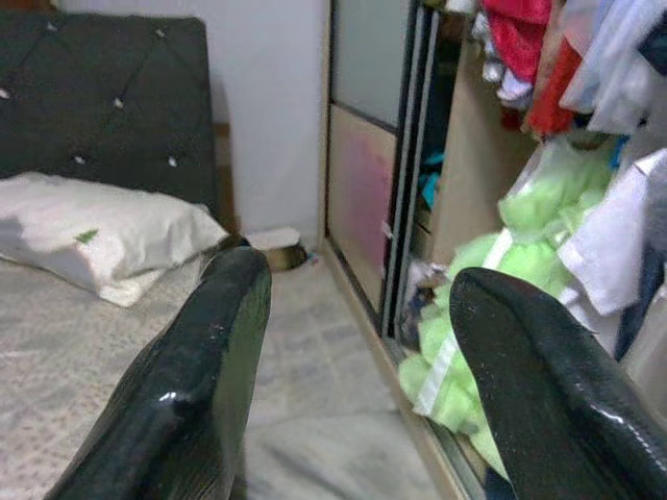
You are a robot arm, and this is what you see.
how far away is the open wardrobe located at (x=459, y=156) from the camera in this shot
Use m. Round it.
I'd estimate 1.02 m.
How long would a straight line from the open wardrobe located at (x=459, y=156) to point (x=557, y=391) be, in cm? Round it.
roughly 103 cm
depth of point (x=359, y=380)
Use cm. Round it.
Roughly 118 cm.
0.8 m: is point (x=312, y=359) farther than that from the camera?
Yes.
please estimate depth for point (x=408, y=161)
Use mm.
1071 mm from the camera.
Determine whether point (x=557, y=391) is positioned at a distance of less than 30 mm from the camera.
No.
